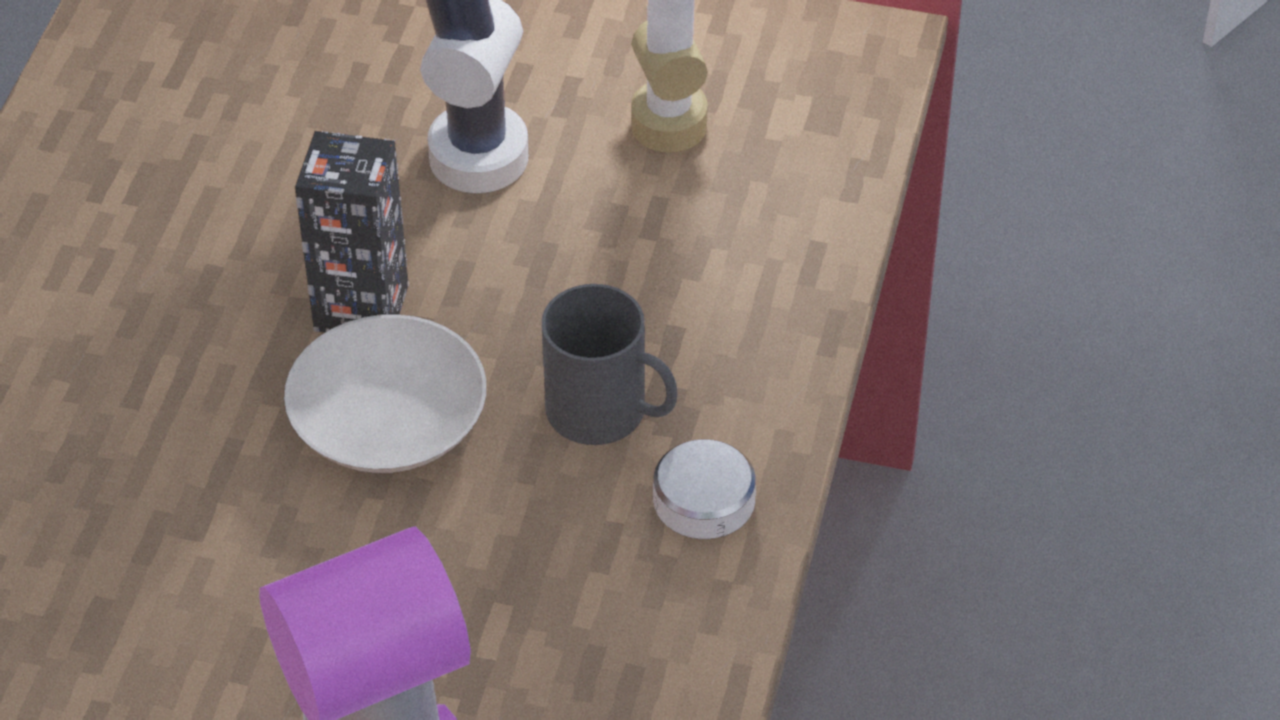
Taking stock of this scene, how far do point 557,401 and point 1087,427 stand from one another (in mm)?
1115

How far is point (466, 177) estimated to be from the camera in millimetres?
2668

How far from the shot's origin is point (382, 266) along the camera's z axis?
8.184 feet

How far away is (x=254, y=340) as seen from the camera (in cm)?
257.0

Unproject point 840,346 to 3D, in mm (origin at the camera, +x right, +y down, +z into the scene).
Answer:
(176, -12, 2562)

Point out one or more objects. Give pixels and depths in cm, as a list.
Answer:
- bowl (385, 393): 252.4 cm
- box (351, 229): 246.6 cm

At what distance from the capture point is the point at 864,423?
10.911ft

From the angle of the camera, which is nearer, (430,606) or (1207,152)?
(430,606)

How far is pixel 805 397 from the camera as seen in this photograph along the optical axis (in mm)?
2524

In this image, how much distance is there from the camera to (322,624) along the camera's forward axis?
66.20 inches

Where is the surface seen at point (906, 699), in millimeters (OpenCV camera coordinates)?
(288, 367, 3162)

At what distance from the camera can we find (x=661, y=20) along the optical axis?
2614 mm

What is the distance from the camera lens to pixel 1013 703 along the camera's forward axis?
3158mm

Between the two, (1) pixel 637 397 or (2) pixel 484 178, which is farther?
(2) pixel 484 178

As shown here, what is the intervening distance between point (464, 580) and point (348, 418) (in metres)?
0.200

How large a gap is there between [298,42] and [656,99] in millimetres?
375

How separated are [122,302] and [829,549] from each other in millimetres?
1004

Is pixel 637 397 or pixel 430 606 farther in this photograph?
pixel 637 397
